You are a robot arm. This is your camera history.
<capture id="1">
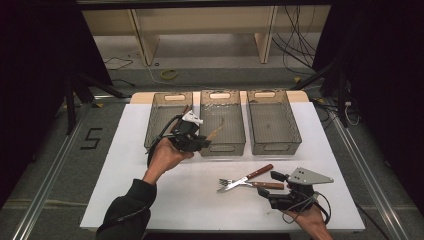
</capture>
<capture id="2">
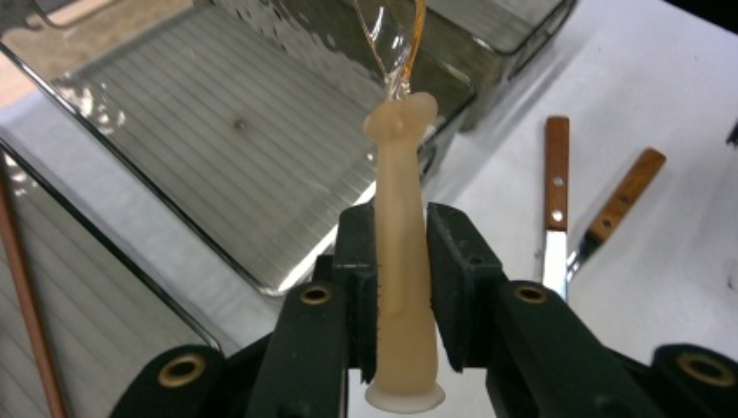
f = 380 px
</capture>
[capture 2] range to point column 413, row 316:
8.8cm
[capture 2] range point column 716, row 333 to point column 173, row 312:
32.7cm
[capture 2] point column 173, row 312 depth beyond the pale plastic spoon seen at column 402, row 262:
12.5cm
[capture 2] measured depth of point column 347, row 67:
27.2cm
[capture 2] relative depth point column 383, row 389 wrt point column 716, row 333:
-14.6cm
